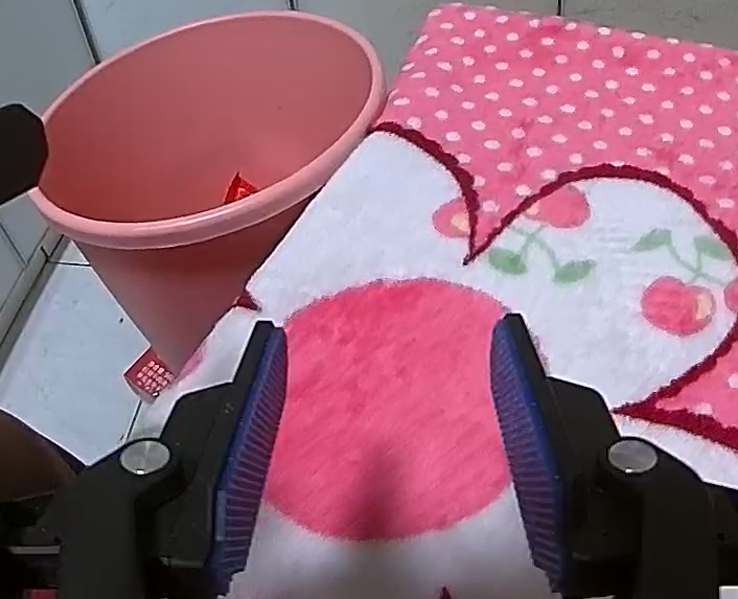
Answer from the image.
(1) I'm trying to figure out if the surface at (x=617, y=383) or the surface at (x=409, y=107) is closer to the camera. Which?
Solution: surface at (x=617, y=383)
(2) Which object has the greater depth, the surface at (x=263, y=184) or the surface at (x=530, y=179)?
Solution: surface at (x=263, y=184)
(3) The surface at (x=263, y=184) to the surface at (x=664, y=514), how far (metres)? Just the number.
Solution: 0.473
